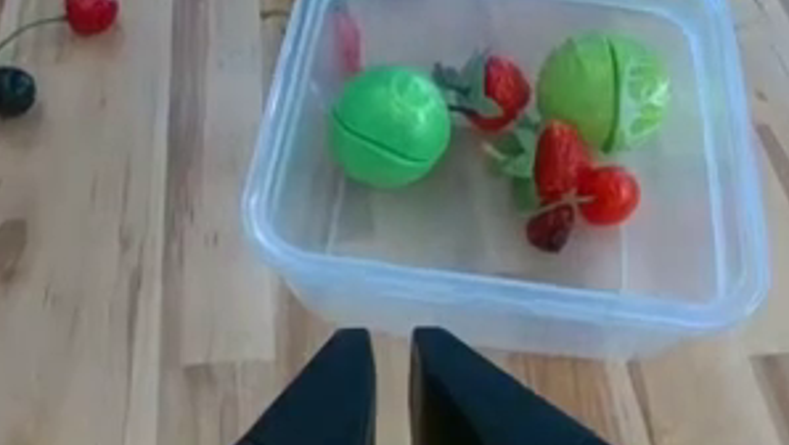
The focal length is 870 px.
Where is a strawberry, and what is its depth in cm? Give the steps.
Location: (488, 86)
Endpoints: (454, 107), (518, 69)
Apparent size = sqrt((518 - 454)**2 + (107 - 69)**2) = 74 px
Real size ~ 3.4 cm
Distance = focal length * real size / apparent size = 870 * 3.4 / 74 = 40.0 cm
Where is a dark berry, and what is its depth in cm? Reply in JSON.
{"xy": [11, 86], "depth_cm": 39.6}
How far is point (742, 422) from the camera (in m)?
0.32
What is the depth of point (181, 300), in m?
0.34
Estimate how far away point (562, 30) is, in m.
0.40
